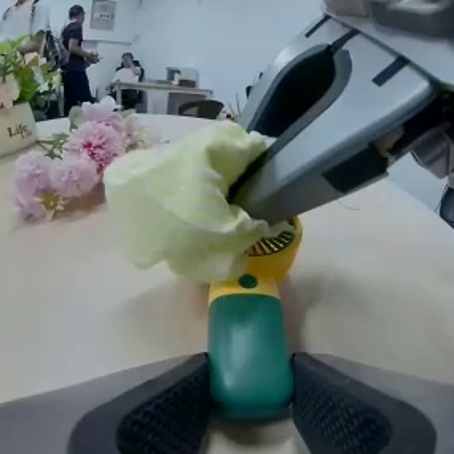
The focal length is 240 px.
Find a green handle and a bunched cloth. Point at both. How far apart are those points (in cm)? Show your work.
Green handle: at (250, 357), depth ≈ 9.6 cm
Bunched cloth: at (180, 204), depth ≈ 9.0 cm
Gap in the image plane ≈ 6.9 cm
Depth gap = 9.6 - 9.0 = 0.6 cm
Total distance = √(gap in the image plane² + depth gap²) = √(6.9² + 0.6²) = 6.9 cm
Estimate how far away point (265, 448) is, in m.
0.08
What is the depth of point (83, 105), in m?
0.21
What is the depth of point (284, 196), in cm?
9.8
